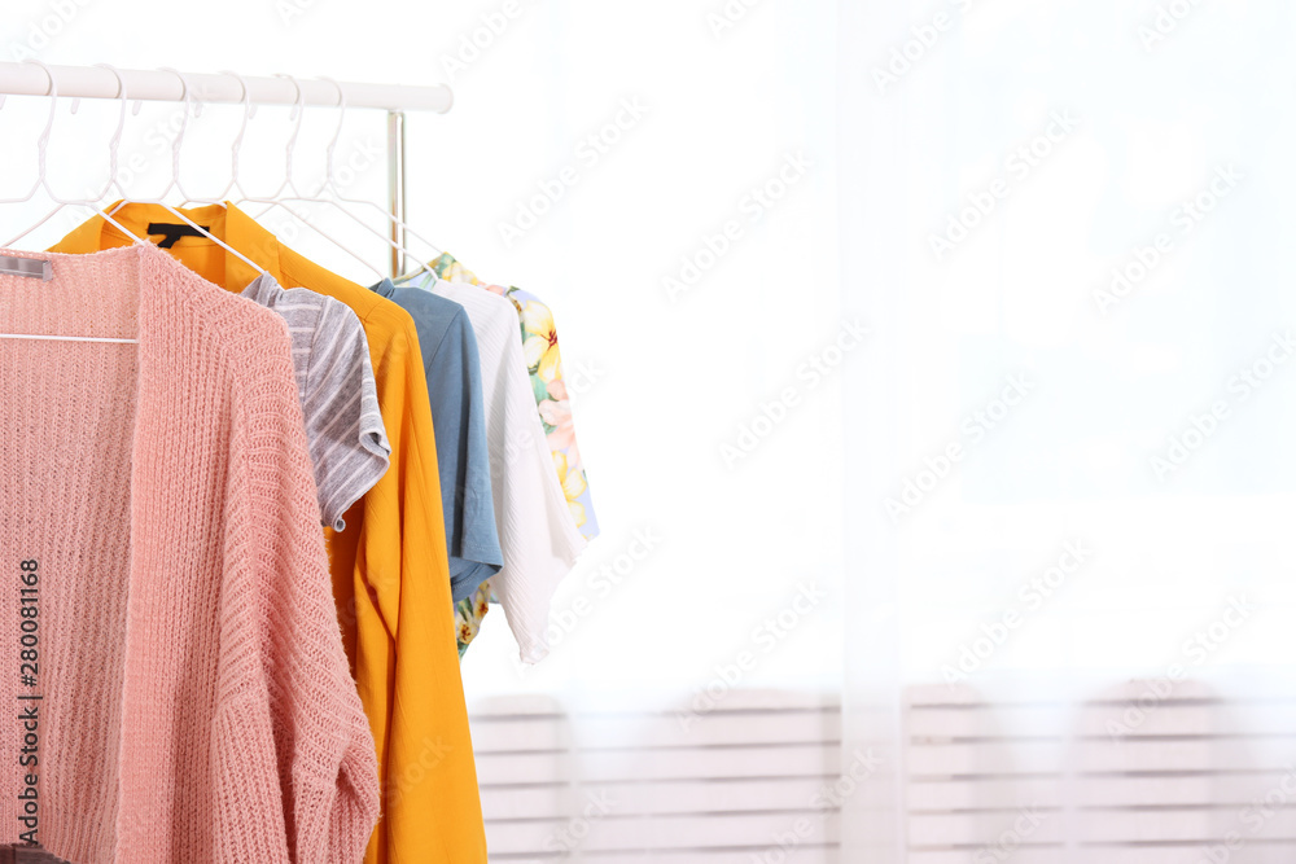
[INFO] the white hanger located at 175,176–the grey striped t-shirt located at 331,393 distance: 30 cm.
[INFO] the floral print top distance from lens: 176 cm.
[INFO] distance between the floral print top located at 544,404 and the blue shirt located at 455,434: 21 cm.
